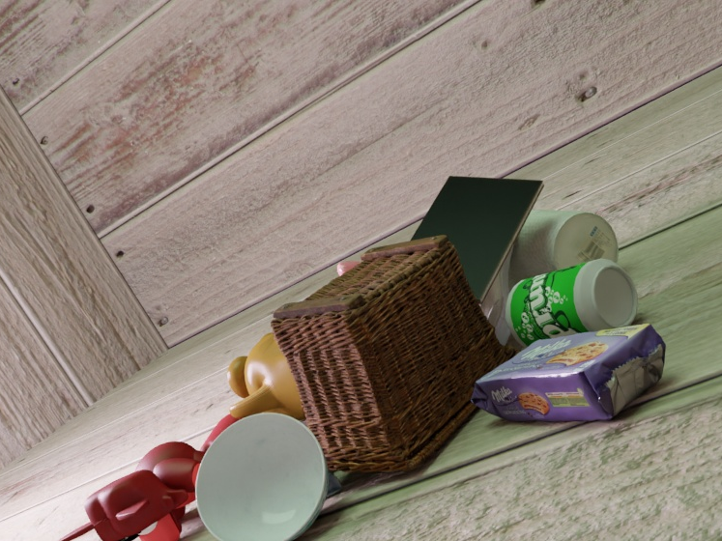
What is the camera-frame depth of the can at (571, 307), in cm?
99.7
